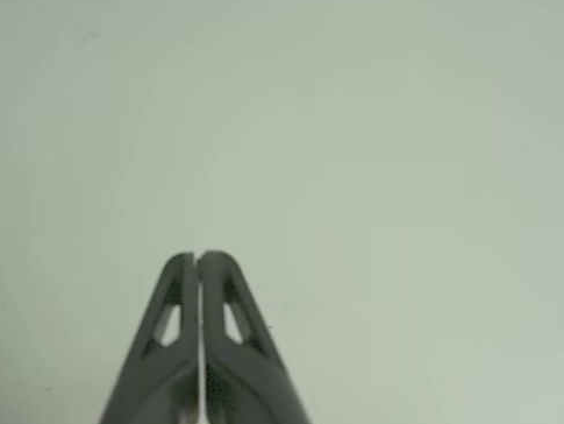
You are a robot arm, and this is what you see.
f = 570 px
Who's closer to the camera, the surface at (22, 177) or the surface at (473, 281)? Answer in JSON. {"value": "surface at (22, 177)"}
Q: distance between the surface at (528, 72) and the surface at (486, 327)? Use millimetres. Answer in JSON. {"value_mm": 371}
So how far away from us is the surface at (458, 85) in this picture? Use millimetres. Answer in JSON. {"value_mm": 656}
